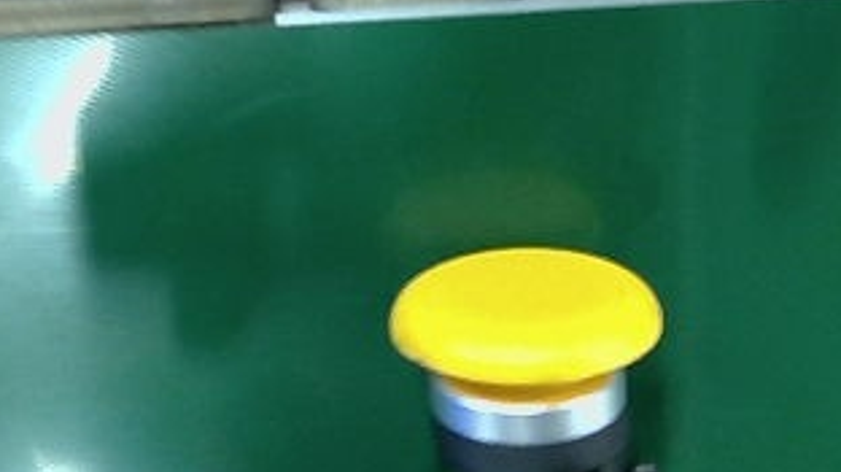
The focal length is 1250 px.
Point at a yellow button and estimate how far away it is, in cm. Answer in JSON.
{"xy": [494, 319], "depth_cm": 19.1}
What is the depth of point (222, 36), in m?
0.195
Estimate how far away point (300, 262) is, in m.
0.203
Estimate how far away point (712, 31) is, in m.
0.195
